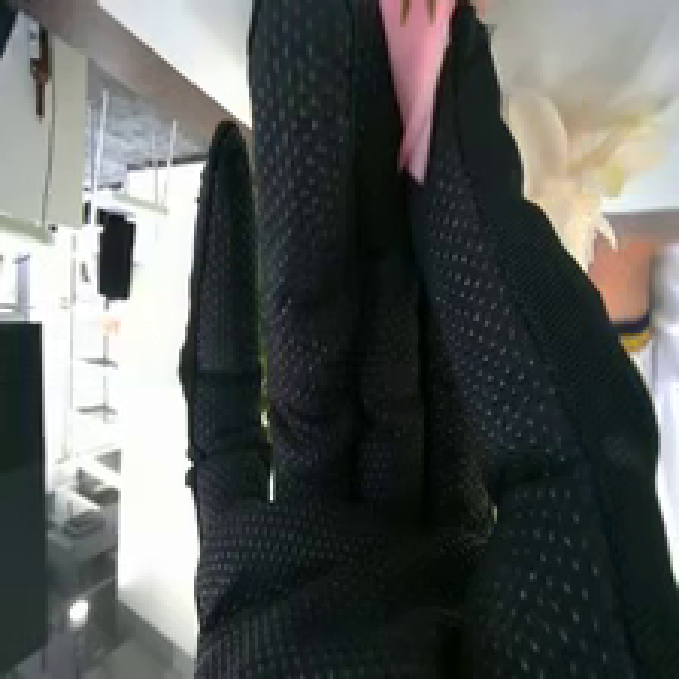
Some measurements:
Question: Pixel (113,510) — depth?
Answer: around 2.70 m

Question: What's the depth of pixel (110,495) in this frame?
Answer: around 2.68 m

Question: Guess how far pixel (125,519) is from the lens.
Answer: around 2.47 m

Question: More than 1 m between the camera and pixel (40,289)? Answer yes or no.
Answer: yes

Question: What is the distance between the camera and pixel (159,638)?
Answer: around 2.29 m

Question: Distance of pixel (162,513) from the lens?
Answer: around 2.30 m

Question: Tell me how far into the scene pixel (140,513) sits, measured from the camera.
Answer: around 2.40 m

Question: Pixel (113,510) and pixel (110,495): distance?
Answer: around 0.08 m

